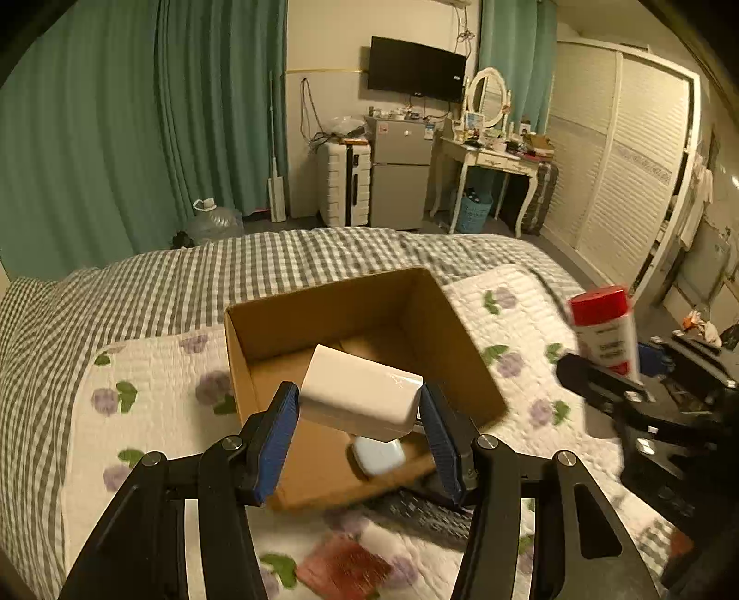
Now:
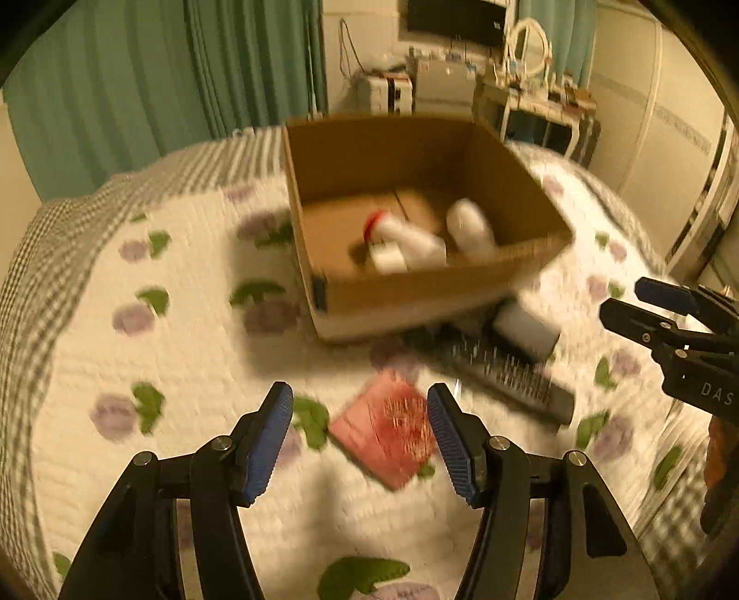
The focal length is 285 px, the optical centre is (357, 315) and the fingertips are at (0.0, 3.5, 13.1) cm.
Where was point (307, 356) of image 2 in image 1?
[273, 520]
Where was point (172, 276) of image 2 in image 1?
[144, 435]
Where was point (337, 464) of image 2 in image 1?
[306, 595]
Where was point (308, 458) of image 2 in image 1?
[284, 593]
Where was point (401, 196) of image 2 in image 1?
[347, 347]
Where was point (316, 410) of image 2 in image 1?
[285, 561]
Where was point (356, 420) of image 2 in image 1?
[315, 569]
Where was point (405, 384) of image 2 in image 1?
[351, 541]
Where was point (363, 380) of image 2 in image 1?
[319, 538]
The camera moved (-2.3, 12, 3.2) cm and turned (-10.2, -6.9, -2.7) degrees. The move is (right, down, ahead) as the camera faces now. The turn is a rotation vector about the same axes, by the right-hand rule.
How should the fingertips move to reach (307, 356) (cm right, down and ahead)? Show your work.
Same point in image 1: (273, 520)
Lens distortion: too large to triangulate
Depth ≈ 22.1 cm
Right of the camera = (x - centre x) · depth / focal length = (307 - 357) · 22.1 / 285 = -3.9 cm
Down from the camera = (y - centre y) · depth / focal length = (356 - 315) · 22.1 / 285 = 3.2 cm
From the fingertips = (right, down, depth) - fingertips = (-3.9, 3.2, 22.1) - (0.0, 3.5, 13.1) = (-3.9, -0.3, 9.0) cm
Would the fingertips close on that exact spot? no
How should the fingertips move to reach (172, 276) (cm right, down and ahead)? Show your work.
Same point in image 1: (144, 435)
Lens distortion: too large to triangulate
Depth ≈ 24.8 cm
Right of the camera ≈ -19.2 cm
Down from the camera ≈ -4.1 cm
From the fingertips = (right, down, depth) - fingertips = (-19.2, -4.1, 24.8) - (0.0, 3.5, 13.1) = (-19.2, -7.6, 11.7) cm
Would the fingertips close on that exact spot? no
